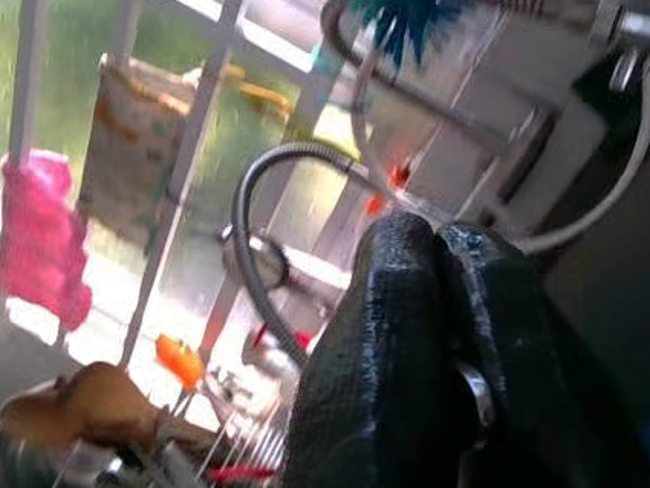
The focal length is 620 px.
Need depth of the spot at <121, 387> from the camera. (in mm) 716 mm, roughly.
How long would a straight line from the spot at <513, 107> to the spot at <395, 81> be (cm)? Somewhere around 9.8 cm.
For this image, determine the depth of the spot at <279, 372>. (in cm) Roughly 74.2 cm.
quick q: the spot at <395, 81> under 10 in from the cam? No.
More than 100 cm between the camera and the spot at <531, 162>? No.
